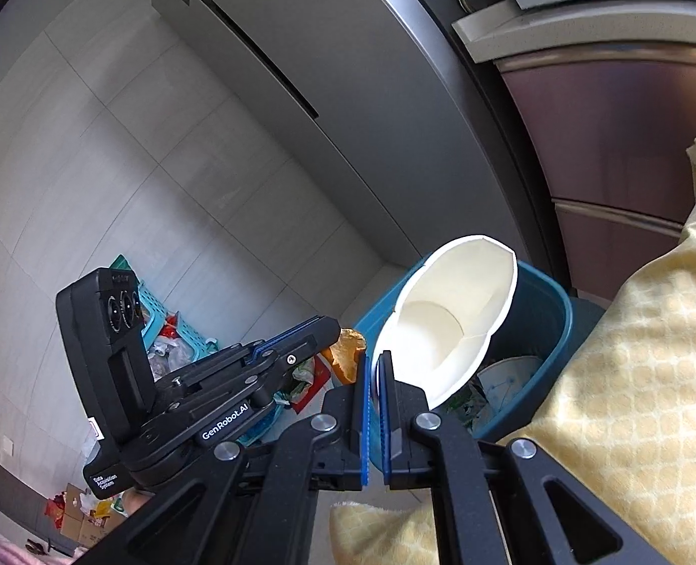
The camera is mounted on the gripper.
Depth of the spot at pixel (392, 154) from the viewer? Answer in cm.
73 cm

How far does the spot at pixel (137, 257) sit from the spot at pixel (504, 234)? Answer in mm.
1323 mm

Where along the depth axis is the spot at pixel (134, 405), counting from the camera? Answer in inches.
5 in

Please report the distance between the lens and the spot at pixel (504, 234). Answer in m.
0.66 m

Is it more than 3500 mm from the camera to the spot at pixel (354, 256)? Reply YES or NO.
NO

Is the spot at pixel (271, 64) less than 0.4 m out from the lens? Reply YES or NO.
NO

